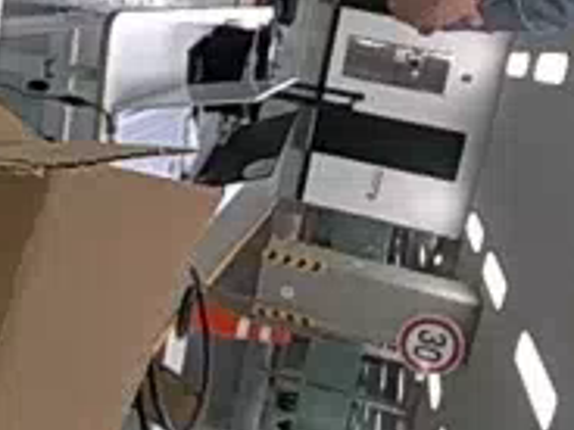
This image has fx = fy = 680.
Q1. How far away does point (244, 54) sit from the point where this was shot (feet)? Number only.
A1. 4.9

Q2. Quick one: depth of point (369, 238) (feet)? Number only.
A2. 33.6

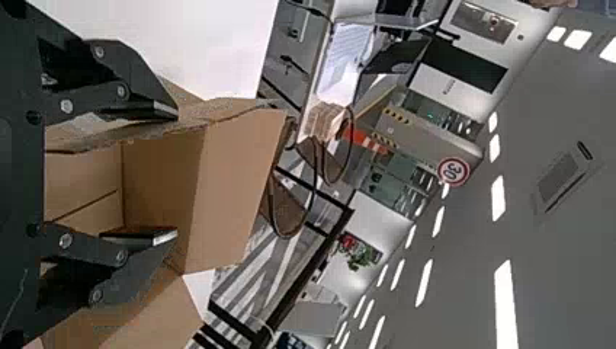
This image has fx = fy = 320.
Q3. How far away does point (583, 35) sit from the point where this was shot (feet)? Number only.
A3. 17.3

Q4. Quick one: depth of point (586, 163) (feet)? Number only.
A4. 10.5

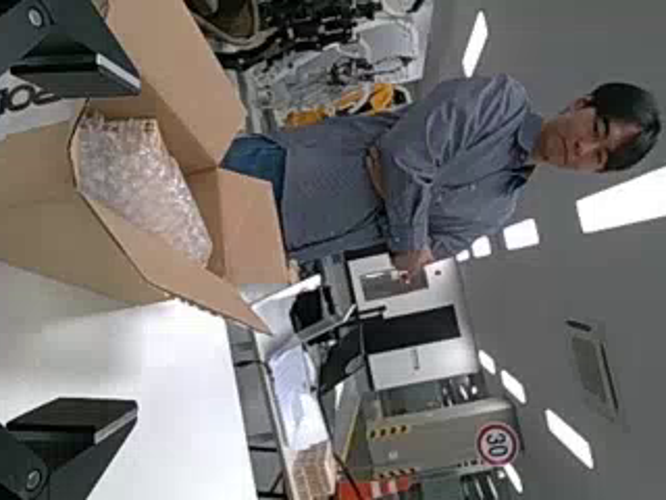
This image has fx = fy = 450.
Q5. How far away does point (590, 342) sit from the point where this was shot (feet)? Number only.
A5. 12.7

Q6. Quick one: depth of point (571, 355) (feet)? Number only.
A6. 14.6

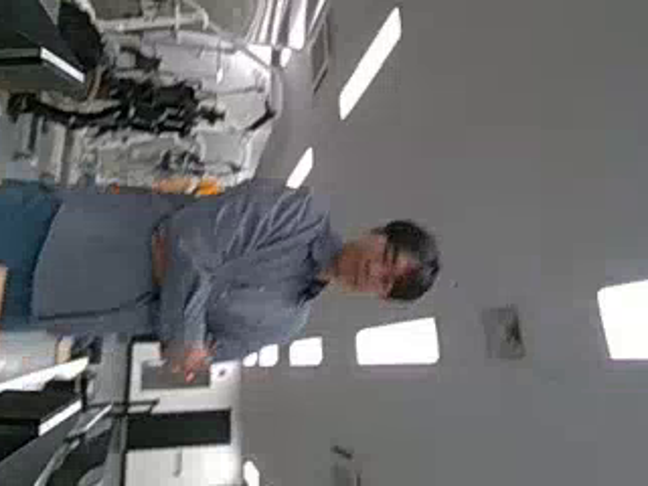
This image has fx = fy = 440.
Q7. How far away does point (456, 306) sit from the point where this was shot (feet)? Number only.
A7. 8.8

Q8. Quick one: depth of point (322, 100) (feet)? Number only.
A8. 17.4

